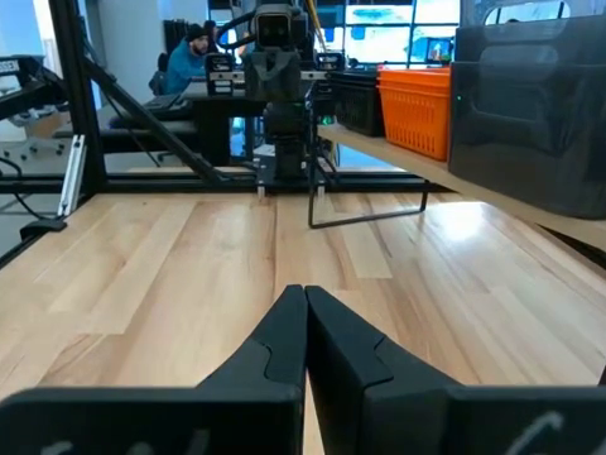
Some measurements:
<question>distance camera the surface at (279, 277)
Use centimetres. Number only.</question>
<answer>46.3</answer>
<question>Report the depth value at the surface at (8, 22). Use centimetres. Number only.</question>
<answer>373.2</answer>
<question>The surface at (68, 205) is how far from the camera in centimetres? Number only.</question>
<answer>63.4</answer>
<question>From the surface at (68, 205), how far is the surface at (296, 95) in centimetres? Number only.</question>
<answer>40.4</answer>
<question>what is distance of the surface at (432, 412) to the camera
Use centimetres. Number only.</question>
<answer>4.3</answer>
